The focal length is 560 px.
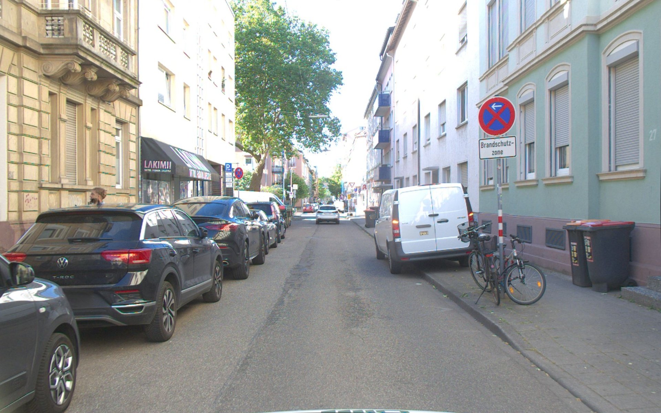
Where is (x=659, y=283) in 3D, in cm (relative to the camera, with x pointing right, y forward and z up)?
(453, 777, -106)

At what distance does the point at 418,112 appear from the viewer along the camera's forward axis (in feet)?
102

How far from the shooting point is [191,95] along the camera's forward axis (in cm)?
2629

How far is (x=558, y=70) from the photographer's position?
1154cm

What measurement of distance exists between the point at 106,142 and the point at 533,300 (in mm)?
12724

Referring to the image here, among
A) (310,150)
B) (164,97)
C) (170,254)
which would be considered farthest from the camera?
(310,150)

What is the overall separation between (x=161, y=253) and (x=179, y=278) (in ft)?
2.21

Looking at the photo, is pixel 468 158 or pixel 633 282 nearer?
pixel 633 282

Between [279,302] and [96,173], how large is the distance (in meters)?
9.17

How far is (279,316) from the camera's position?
299 inches

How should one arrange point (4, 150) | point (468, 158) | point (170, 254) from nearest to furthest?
point (170, 254) → point (4, 150) → point (468, 158)

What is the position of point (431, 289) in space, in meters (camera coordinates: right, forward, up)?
(1.76, 10.21, -1.52)

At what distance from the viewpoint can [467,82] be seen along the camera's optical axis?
793 inches

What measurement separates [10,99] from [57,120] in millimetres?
1866

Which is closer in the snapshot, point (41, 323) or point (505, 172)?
point (41, 323)

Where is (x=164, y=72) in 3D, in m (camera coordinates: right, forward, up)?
(-7.03, 22.77, 5.11)

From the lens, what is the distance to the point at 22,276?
3.64 m

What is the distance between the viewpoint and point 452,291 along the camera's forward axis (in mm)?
9617

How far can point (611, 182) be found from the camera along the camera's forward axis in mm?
9753

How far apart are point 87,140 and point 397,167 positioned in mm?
27700

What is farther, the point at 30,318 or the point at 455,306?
the point at 455,306

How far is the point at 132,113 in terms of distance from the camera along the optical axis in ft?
60.4

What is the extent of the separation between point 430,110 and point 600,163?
17311 mm
